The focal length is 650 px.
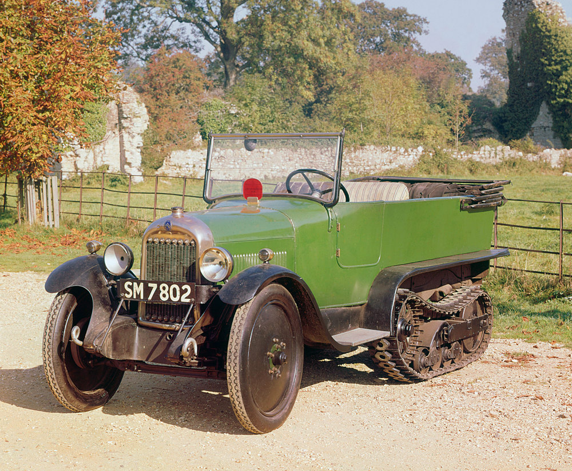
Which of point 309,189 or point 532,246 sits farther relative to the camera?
point 532,246

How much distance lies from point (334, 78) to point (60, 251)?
34.3 m

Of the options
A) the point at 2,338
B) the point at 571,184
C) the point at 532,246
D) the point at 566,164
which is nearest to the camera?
the point at 2,338

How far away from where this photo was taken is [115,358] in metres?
4.36

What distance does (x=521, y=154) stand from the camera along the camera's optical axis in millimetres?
30016

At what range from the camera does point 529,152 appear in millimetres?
31531

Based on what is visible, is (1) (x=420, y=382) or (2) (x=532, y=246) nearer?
(1) (x=420, y=382)

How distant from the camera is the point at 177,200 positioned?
70.2 ft

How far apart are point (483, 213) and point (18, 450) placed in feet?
16.6

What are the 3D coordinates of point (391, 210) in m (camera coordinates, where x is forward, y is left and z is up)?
(5.71, -0.93, 0.22)

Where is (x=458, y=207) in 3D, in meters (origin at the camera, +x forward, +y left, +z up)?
(6.48, -1.73, 0.28)

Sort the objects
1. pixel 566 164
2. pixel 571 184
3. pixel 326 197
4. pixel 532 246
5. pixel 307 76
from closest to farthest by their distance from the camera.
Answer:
pixel 326 197
pixel 532 246
pixel 571 184
pixel 566 164
pixel 307 76

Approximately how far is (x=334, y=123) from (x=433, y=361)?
31113mm

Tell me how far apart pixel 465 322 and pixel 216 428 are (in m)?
2.71

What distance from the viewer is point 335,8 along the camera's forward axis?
40062 mm

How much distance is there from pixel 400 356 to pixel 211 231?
2005mm

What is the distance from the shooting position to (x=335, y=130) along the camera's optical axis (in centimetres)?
3450

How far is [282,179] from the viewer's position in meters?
5.62

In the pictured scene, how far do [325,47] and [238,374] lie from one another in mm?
37951

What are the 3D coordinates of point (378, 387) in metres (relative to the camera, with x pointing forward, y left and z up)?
(5.48, -0.78, -1.29)

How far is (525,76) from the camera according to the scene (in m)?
34.8

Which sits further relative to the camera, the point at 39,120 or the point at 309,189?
the point at 39,120

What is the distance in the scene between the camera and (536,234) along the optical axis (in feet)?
45.3
